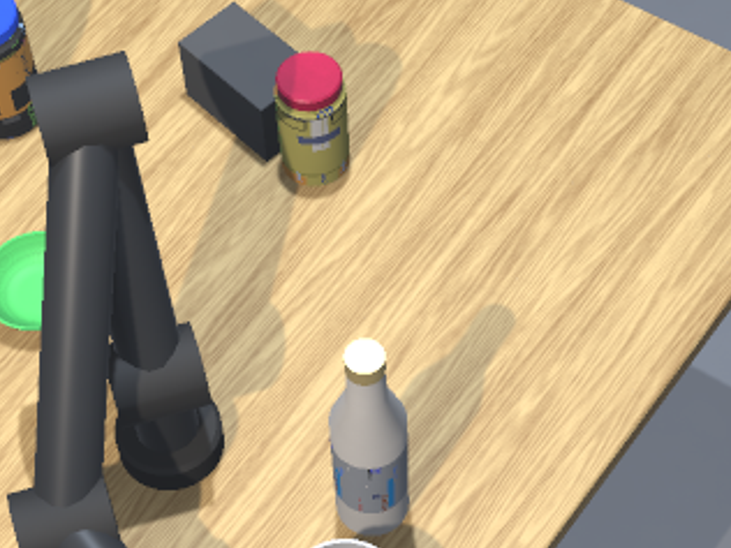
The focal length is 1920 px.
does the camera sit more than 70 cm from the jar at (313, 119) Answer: Yes.
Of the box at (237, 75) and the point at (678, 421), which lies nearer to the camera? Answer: box at (237, 75)
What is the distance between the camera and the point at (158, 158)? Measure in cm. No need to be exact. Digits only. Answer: 179
